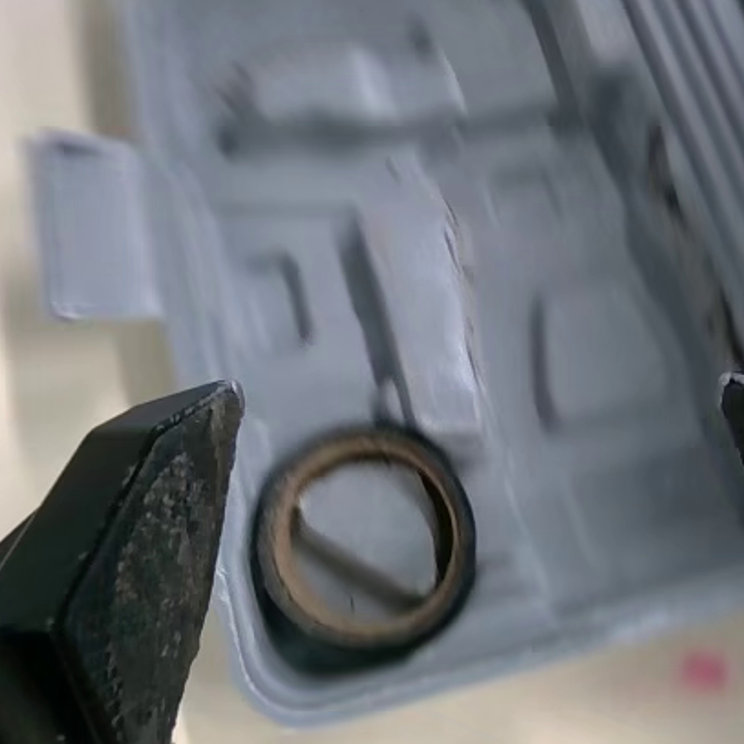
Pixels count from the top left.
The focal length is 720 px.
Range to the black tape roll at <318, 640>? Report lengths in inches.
5 inches

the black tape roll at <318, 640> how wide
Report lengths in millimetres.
42 millimetres

